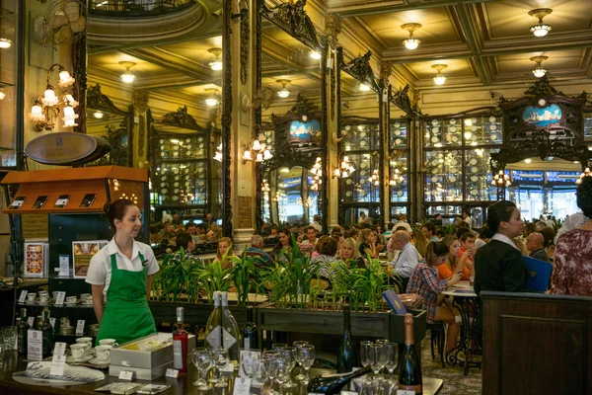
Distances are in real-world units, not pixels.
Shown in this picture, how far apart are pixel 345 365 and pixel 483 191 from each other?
1763cm

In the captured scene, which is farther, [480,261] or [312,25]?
[312,25]

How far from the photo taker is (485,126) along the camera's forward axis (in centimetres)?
1942

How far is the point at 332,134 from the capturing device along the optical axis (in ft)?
42.5

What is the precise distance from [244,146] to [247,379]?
701cm

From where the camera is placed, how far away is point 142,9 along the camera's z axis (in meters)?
7.33

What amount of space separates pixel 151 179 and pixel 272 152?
15.4 feet

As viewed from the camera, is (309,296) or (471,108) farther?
(471,108)

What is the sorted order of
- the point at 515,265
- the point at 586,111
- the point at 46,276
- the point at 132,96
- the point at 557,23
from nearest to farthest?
the point at 515,265 < the point at 46,276 < the point at 132,96 < the point at 557,23 < the point at 586,111

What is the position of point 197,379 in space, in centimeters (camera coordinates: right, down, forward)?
(-39, 72, 251)

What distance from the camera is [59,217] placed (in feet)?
15.2

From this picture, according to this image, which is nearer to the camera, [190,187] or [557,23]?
[190,187]

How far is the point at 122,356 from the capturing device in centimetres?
260

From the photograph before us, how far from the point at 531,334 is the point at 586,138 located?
53.0 feet

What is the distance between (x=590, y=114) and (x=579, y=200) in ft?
52.5

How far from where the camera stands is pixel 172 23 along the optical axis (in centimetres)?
798

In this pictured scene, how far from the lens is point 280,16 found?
1015cm

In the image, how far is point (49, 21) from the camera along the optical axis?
5980mm

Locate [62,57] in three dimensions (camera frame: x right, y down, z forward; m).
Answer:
(-2.30, -1.38, 6.29)

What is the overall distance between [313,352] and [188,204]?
18.9ft

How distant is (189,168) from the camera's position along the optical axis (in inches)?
311

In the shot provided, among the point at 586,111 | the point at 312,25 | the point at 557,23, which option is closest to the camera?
the point at 312,25

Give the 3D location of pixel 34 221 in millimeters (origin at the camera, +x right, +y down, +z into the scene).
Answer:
(-2414, 223, 5887)
